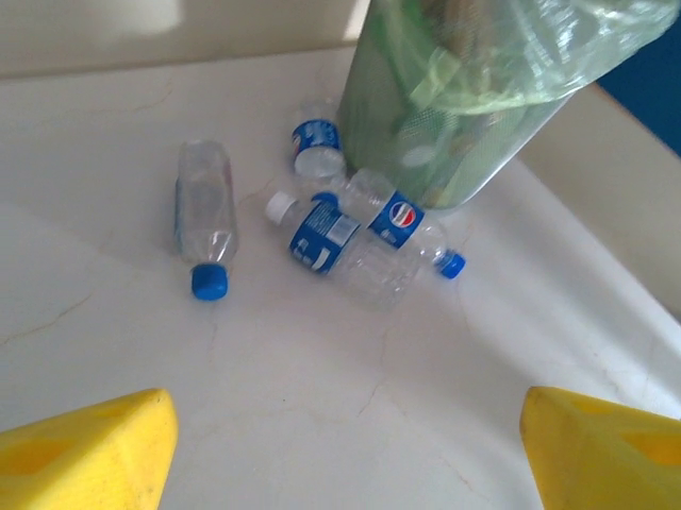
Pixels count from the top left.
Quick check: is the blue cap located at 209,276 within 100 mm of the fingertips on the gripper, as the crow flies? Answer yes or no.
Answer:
No
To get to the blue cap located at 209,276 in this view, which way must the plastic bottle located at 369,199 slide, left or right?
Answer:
left
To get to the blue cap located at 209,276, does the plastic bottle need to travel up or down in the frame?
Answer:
down
